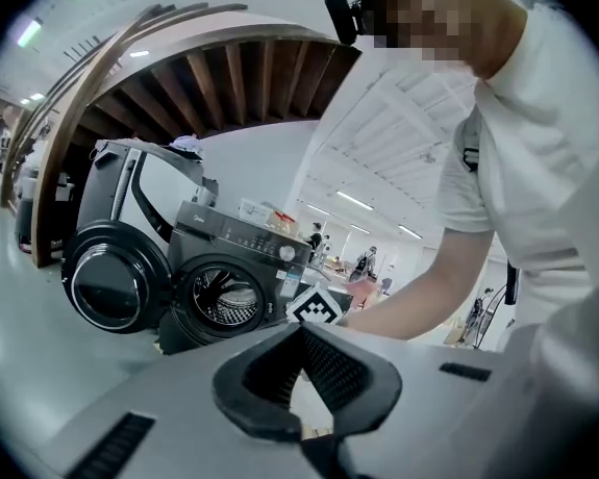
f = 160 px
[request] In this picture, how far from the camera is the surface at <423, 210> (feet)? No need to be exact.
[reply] approximately 10 feet
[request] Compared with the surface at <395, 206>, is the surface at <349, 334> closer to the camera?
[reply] yes
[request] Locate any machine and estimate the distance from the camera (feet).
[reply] <236, 284>, 3 feet
